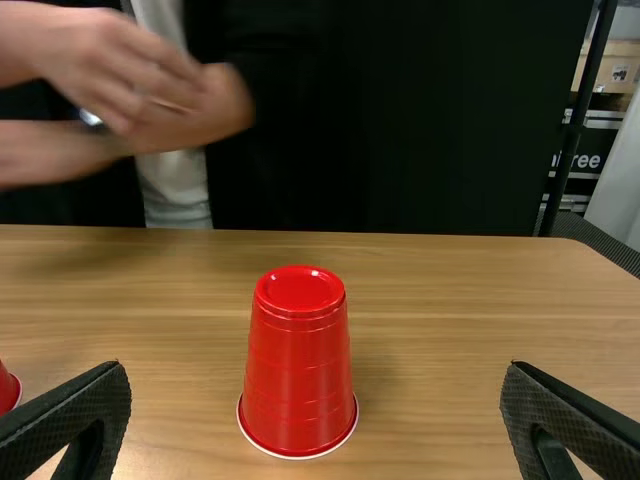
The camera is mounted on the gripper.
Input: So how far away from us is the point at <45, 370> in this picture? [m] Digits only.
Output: 0.344
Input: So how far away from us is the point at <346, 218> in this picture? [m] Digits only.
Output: 0.802
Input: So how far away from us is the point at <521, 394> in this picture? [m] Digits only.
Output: 0.085
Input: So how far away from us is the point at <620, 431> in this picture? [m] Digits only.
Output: 0.060
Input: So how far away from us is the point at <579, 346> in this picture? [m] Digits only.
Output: 0.396
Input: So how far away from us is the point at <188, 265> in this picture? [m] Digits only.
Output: 0.526
